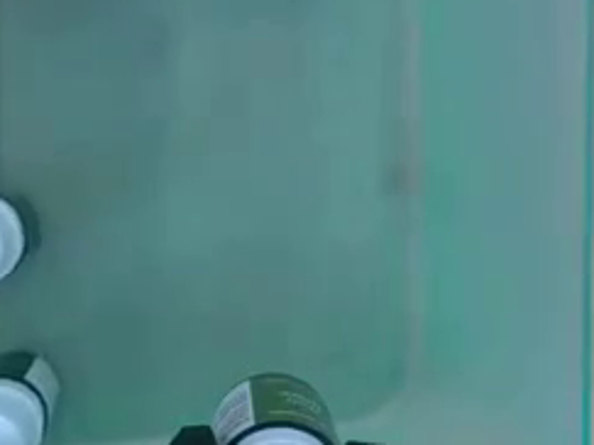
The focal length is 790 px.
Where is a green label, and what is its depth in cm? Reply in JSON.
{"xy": [272, 397], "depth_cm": 12.3}
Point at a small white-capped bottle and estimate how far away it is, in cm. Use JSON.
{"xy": [6, 407], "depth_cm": 15.6}
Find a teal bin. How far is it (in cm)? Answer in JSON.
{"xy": [255, 69], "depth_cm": 18.3}
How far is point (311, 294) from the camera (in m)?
0.19
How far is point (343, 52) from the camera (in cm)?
18.4
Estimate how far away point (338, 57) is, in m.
0.18
